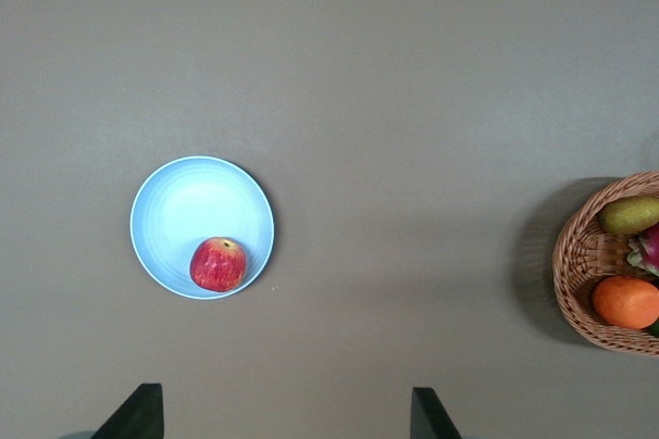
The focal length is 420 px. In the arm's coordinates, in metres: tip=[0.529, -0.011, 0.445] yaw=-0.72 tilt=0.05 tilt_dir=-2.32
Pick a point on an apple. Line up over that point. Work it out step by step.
Apple: at (219, 265)
Going straight down, the gripper lands at: (308, 252)
Error right in the picture ≈ -0.114 m
Error up in the picture ≈ -0.005 m
Picture right, in the arm's axes = (cos(yaw), sin(yaw)) = (cos(-0.72), sin(-0.72)) = (0.752, -0.659)
Picture up, in the arm's axes = (-sin(yaw), cos(yaw)) = (0.659, 0.752)
Move = error right × picture right + error up × picture up = -0.114 × (0.752, -0.659) + (-0.005) × (0.659, 0.752) = (-0.089, 0.071) m
New position = tip + move = (0.529, -0.011) + (-0.089, 0.071) = (0.440, 0.060) m
Length of the move = √((-0.089)² + 0.071²) = 0.114 m
Lined up to begin with (within 0.02 m)? 0.114 ≥ 0.02, so no
